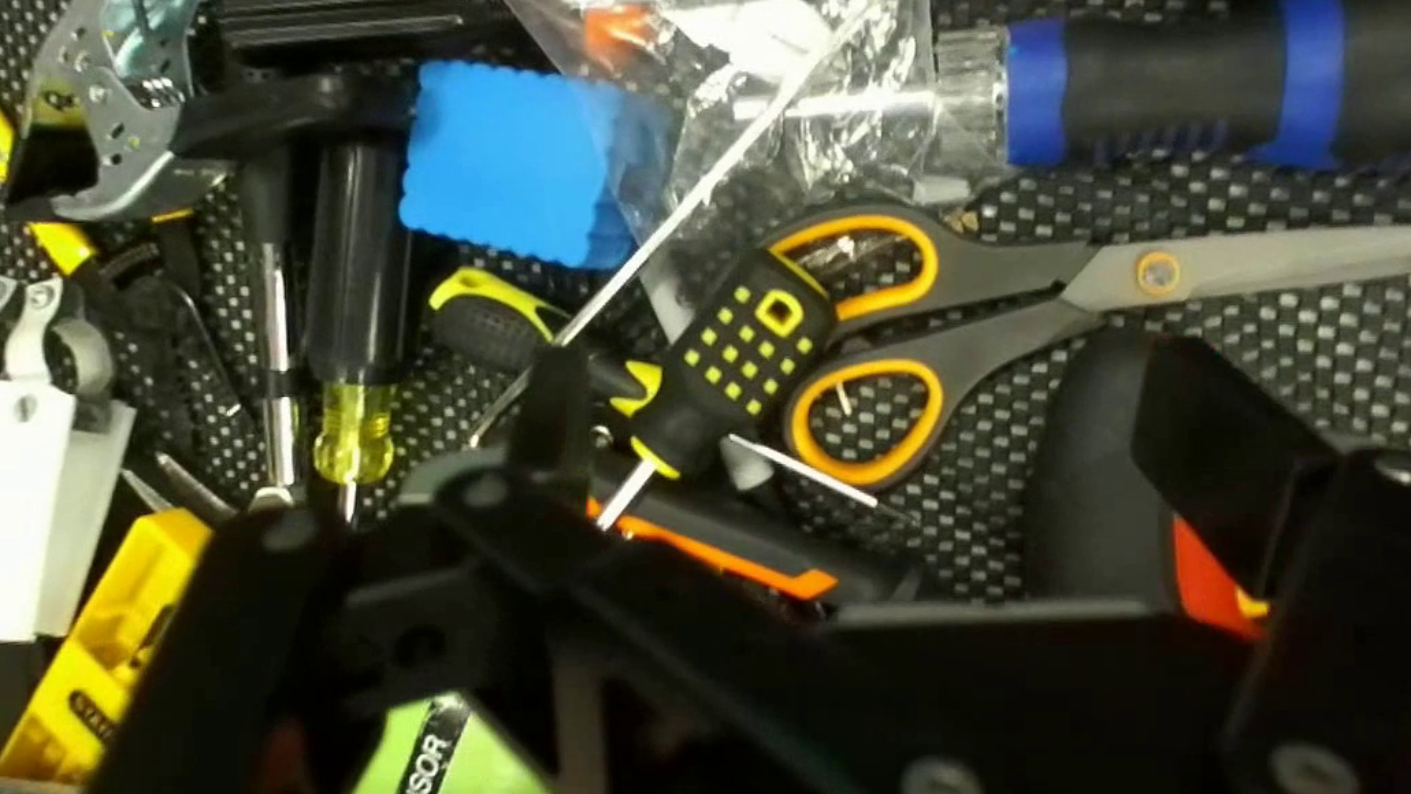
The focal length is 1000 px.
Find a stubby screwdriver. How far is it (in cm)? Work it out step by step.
Position in the image: (742, 357)
Edges: (661, 367), (742, 430)
Size in the image = sqrt((742 - 661)**2 + (430 - 367)**2) = 103 px
True size ~ 3.0 cm
Distance from the camera = focal length * true size / size in the image = 1000 * 3.0 / 103 = 29.1 cm
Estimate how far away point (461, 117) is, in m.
0.30
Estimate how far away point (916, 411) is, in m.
0.32
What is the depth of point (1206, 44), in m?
0.26
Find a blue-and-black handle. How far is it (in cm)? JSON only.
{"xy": [1213, 75], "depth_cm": 26.2}
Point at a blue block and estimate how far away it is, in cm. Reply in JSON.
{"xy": [513, 156], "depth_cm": 29.7}
